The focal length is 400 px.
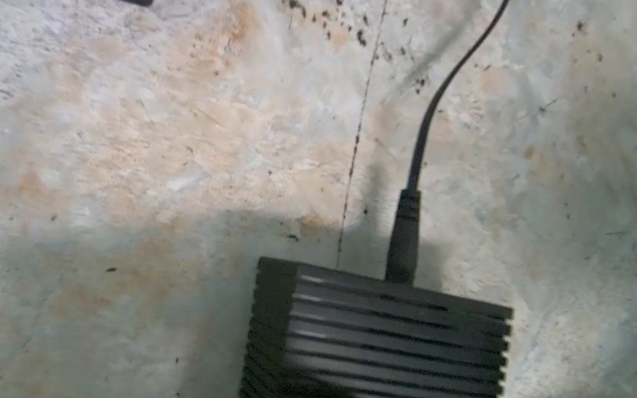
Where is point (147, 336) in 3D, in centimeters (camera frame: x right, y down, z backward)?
(-4.8, 3.6, -10.5)

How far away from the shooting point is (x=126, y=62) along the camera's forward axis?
11.0cm

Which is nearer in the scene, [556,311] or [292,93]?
[292,93]

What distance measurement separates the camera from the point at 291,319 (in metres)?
0.096

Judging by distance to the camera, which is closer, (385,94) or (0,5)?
(0,5)

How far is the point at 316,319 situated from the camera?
9.9 centimetres

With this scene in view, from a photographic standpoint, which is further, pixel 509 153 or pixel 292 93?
pixel 509 153

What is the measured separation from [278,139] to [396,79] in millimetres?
49

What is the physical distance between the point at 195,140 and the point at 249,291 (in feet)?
0.148

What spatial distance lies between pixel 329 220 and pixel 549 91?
105 mm

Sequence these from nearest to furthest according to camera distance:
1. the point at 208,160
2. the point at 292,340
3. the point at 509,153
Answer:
1. the point at 292,340
2. the point at 208,160
3. the point at 509,153

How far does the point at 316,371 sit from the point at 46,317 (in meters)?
0.071

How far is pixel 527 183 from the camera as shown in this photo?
0.561 feet

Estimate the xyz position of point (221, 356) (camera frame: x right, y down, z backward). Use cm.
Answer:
(-2.9, 4.3, -11.3)

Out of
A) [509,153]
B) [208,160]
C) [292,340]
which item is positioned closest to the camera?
[292,340]

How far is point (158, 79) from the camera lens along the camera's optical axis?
0.113m

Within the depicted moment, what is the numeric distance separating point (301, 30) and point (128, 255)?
0.086 m

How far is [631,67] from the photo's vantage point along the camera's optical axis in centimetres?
20.2

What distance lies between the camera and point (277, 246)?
12.4 centimetres

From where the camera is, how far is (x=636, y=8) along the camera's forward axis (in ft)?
0.677

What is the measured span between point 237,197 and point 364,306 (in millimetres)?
46

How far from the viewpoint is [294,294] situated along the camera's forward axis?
9.7 centimetres

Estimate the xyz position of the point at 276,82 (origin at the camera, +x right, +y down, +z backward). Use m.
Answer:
(-0.015, -0.034, -0.130)
